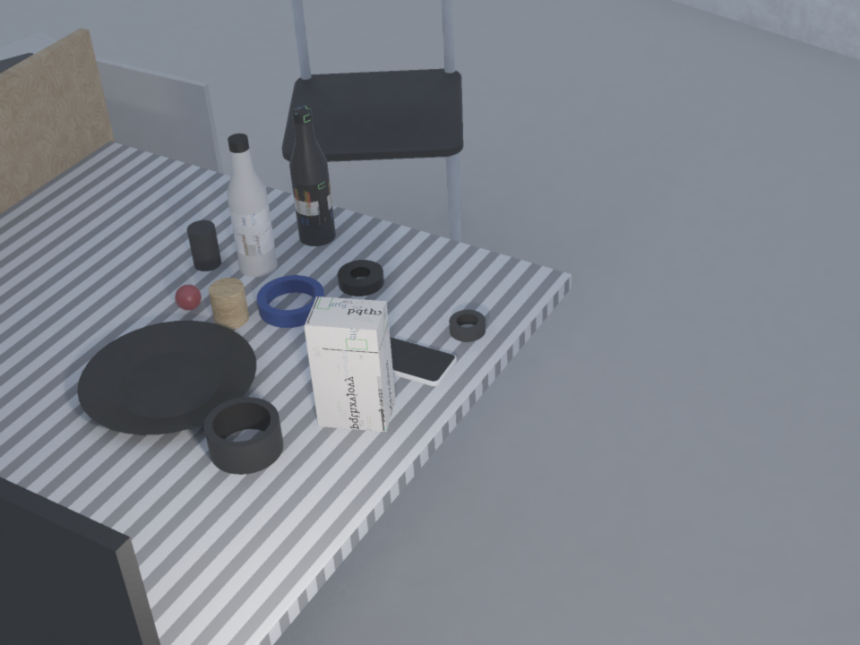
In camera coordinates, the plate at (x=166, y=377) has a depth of 1.83 meters.
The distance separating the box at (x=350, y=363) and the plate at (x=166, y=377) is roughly 0.32 meters.
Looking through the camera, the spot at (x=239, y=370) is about 1.82 meters away.
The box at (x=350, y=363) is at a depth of 1.66 meters.
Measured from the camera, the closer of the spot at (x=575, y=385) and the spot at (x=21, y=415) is the spot at (x=21, y=415).
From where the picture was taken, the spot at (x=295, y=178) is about 2.01 meters away.
